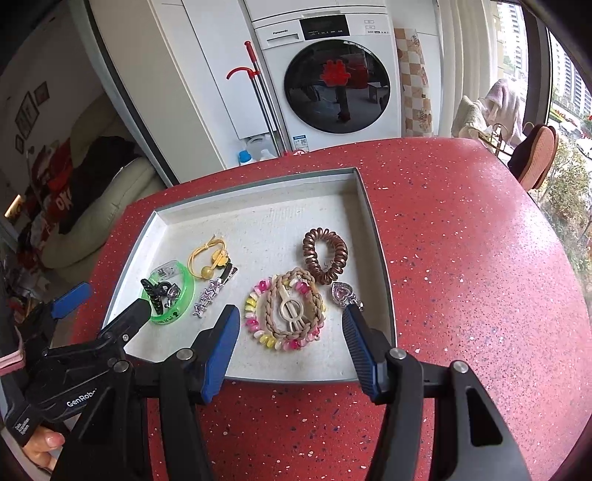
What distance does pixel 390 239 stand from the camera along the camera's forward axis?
0.211 meters

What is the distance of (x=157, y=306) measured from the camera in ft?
0.713

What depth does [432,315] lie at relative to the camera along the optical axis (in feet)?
0.512

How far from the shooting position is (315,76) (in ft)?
2.586

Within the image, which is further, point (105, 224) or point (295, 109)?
point (295, 109)

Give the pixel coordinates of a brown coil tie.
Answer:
[325, 255]

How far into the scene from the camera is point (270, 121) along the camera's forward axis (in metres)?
0.833

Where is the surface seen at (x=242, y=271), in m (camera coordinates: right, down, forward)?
(-0.048, 0.018, 0.228)

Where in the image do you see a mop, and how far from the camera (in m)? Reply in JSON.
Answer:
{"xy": [258, 84], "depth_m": 0.690}

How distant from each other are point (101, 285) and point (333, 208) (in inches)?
15.72

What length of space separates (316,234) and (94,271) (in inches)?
17.04

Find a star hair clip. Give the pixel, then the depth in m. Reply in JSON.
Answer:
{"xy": [210, 291], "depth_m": 0.215}

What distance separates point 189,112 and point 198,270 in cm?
77.6

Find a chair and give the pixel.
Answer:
(537, 156)

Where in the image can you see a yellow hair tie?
(207, 259)

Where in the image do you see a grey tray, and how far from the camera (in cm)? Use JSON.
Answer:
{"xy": [381, 259], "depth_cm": 16.3}

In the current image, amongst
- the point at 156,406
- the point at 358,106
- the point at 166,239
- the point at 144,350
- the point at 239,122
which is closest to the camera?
the point at 156,406

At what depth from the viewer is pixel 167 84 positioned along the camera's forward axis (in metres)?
0.585

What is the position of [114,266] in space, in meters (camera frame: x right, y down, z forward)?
(-0.309, 0.025, 0.313)

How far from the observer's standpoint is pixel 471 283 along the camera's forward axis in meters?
0.159

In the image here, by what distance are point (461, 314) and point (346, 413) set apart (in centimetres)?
12.3

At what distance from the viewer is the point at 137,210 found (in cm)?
40.6

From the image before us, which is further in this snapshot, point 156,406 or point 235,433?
point 156,406
